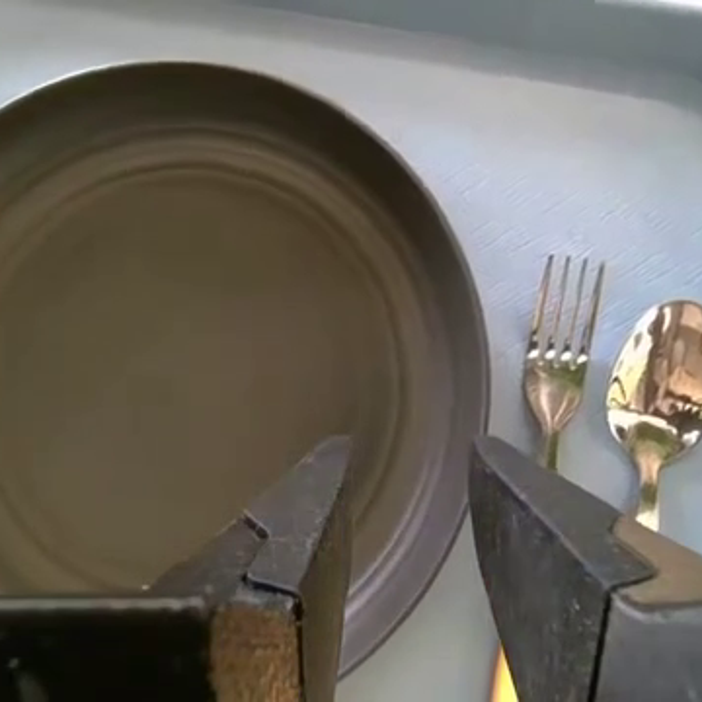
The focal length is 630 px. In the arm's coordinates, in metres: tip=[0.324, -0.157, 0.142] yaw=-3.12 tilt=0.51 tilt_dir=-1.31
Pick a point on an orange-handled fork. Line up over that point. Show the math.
Orange-handled fork: at (560, 351)
Spot straight below the gripper: (430, 447)
Offset right in the image ~ 0.053 m
Offset up in the image ~ 0.038 m
Image right, in the arm's axes = (cos(yaw), sin(yaw)) = (cos(-3.12), sin(-3.12)) = (-1.000, -0.022)
Image up, in the arm's axes = (-sin(yaw), cos(yaw)) = (0.022, -1.000)
Move = offset right * image right + offset up * image up = 0.053 * (-1.000, -0.022) + 0.038 * (0.022, -1.000) = (-0.052, -0.039) m
Goal = tip + move = (0.324, -0.157) + (-0.052, -0.039) = (0.272, -0.196) m
Length of the move = sqrt((-0.052)**2 + (-0.039)**2) = 0.065 m
Lined up to begin with (within 0.02 m)? 0.065 >= 0.02, so no
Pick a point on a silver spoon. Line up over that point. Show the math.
Silver spoon: at (663, 390)
Spot straight below the gripper: (430, 447)
Offset right in the image ~ 0.088 m
Offset up in the image ~ 0.021 m
Image right, in the arm's axes = (cos(yaw), sin(yaw)) = (cos(-3.12), sin(-3.12)) = (-1.000, -0.022)
Image up, in the arm's axes = (-sin(yaw), cos(yaw)) = (0.022, -1.000)
Move = offset right * image right + offset up * image up = 0.088 * (-1.000, -0.022) + 0.021 * (0.022, -1.000) = (-0.088, -0.023) m
Goal = tip + move = (0.324, -0.157) + (-0.088, -0.023) = (0.236, -0.180) m
Length of the move = sqrt((-0.088)**2 + (-0.023)**2) = 0.091 m
Lined up to begin with (within 0.02 m)? 0.091 >= 0.02, so no
